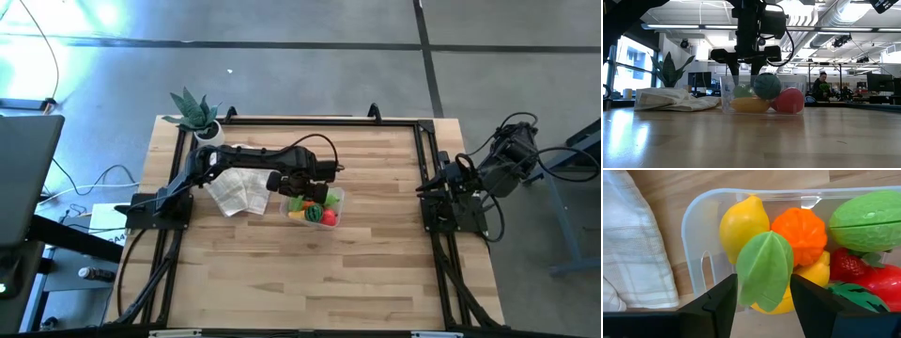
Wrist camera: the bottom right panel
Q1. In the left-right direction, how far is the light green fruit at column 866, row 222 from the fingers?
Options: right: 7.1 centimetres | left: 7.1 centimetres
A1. right: 7.1 centimetres

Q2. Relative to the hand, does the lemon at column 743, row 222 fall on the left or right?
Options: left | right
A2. left

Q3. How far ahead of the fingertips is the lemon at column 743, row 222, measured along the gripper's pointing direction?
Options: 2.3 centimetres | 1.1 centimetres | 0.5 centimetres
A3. 2.3 centimetres

